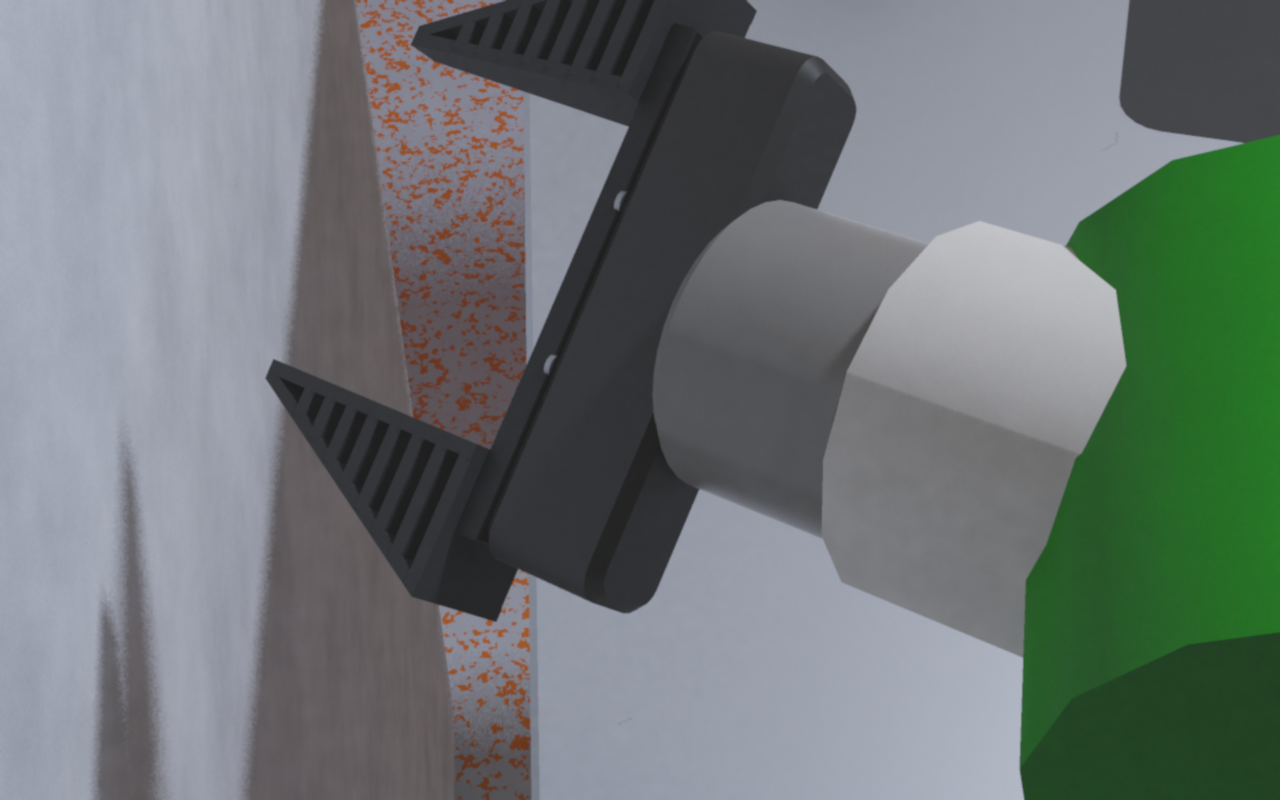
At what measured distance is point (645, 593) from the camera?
37.8 centimetres

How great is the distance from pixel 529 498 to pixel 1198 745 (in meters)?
0.140

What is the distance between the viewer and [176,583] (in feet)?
1.735

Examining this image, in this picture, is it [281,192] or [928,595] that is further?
[281,192]

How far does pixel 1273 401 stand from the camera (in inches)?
11.11

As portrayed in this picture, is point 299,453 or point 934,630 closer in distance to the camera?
point 934,630

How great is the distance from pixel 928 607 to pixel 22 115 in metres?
0.204

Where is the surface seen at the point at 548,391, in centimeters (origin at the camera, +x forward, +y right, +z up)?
(37.8, -1.7, 0.2)

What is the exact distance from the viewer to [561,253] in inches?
23.02

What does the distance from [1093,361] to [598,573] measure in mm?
103

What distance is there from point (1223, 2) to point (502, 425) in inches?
14.94

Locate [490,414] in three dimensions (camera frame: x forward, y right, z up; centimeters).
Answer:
(173.4, -12.9, -1.3)

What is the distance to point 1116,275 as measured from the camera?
1.050 ft

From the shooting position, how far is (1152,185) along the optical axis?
0.325 meters

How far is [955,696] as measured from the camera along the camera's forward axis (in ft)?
1.581

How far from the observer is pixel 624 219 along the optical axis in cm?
37.9

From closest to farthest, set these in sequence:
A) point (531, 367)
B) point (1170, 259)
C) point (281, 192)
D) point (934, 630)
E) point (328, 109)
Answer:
point (1170, 259), point (531, 367), point (934, 630), point (281, 192), point (328, 109)

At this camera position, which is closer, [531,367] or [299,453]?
[531,367]

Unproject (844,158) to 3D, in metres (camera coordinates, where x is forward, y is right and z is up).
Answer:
(0.612, 0.062, 0.073)

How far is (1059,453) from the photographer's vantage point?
0.304 metres

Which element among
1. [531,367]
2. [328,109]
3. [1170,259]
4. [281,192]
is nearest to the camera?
[1170,259]

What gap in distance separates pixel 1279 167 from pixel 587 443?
13.1 cm

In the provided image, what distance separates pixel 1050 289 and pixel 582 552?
99mm
